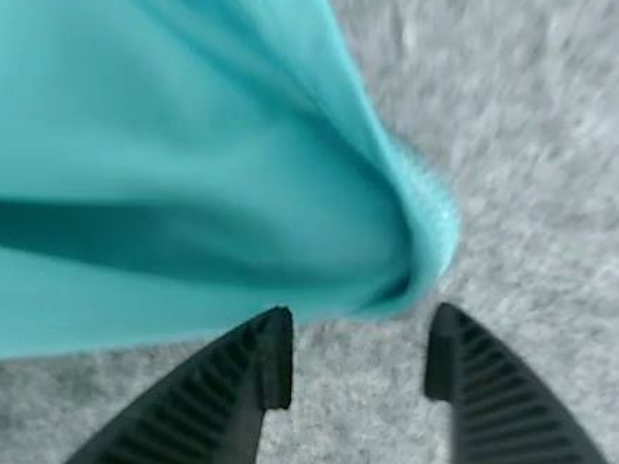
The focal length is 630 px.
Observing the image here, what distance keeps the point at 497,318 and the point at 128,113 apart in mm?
95

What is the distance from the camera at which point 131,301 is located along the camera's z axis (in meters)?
0.144

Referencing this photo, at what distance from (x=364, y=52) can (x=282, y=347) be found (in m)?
0.067

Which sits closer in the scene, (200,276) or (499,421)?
(499,421)

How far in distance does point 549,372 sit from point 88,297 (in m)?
0.105

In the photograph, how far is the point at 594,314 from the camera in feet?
0.463

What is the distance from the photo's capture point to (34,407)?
15.9cm

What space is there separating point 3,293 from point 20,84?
0.152 ft

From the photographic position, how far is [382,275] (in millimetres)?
146

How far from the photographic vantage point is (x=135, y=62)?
0.471ft

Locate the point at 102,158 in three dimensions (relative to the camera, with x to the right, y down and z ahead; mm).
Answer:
(-45, -16, 143)

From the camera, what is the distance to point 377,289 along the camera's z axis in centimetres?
14.6

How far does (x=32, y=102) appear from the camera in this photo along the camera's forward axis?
14.4cm

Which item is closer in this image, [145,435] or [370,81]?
[145,435]

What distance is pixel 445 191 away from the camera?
5.57 inches

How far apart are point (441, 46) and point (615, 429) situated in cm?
9.6

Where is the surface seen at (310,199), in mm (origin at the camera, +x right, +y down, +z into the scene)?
(0, -7, 138)

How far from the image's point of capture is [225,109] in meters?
0.141

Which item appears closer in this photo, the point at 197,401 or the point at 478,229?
the point at 197,401

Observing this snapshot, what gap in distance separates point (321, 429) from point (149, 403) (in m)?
0.060

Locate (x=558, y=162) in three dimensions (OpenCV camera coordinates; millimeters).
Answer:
(55, -15, 138)
